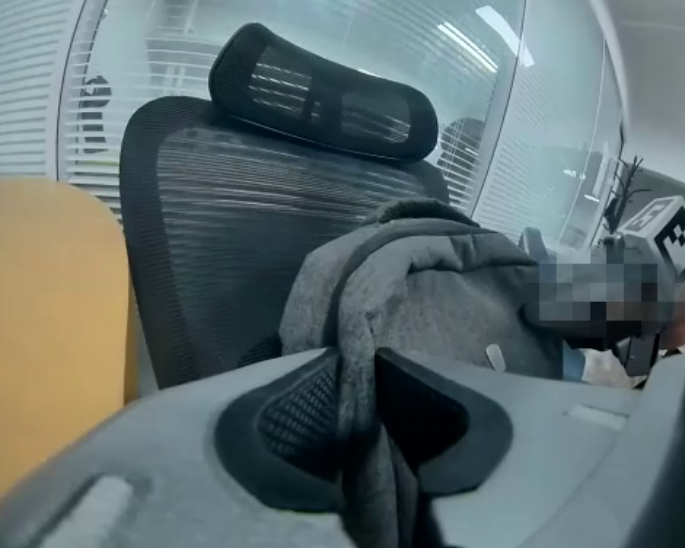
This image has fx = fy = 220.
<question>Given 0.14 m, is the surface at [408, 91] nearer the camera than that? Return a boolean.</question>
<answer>False</answer>
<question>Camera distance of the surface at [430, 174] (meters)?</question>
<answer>Depth: 0.393 m.</answer>
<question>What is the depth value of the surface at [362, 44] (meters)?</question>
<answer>Close to 0.294 m.</answer>
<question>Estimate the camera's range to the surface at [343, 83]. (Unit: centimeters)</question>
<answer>The surface at [343, 83] sits about 26.6 cm away.</answer>
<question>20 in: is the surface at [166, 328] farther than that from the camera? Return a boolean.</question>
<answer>False</answer>
